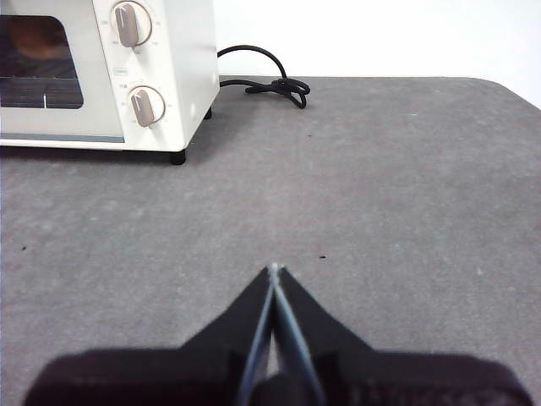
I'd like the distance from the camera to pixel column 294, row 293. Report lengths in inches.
4 in

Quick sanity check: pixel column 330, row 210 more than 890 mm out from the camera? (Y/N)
N

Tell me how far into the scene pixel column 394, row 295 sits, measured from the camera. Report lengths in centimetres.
28 cm

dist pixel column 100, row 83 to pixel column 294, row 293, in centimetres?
35 cm

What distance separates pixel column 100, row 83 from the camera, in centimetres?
38 cm

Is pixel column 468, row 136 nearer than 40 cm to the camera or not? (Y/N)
N

